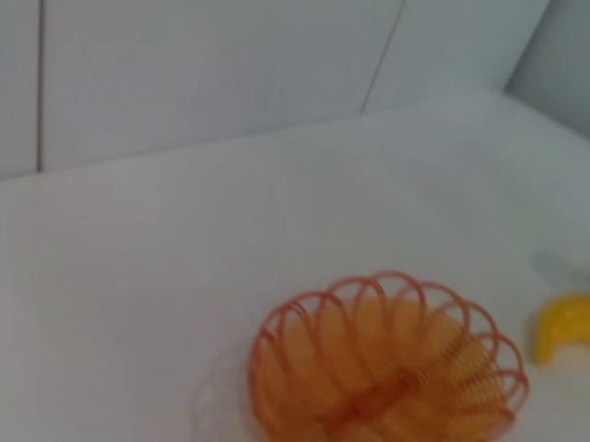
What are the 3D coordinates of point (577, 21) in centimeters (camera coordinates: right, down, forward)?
(43.1, -30.3, 84.6)

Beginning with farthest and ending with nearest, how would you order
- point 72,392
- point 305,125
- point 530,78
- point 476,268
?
1. point 530,78
2. point 305,125
3. point 476,268
4. point 72,392

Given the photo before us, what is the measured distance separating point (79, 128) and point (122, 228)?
0.088 m

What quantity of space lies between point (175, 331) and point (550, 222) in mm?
429

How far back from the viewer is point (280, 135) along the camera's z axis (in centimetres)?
60.1

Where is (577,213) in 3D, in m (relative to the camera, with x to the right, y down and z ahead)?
(0.321, -0.012, 0.631)

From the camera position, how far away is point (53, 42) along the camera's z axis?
0.379m

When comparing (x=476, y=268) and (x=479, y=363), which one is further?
(x=476, y=268)

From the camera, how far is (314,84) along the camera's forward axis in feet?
1.959

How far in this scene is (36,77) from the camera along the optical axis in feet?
1.269

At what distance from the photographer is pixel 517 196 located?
2.055 ft

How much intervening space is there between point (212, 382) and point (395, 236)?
236 mm

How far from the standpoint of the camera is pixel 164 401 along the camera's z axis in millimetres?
314

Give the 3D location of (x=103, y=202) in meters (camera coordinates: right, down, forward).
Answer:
(-0.143, -0.017, 0.437)

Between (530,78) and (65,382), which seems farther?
(530,78)

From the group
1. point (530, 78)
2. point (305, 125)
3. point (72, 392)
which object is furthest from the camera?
point (530, 78)

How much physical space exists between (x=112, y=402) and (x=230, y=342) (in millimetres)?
81

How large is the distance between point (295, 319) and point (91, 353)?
122mm

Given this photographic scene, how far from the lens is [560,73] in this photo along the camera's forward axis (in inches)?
34.84

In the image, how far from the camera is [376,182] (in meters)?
0.571

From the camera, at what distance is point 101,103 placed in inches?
17.15

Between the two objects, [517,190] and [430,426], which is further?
[517,190]
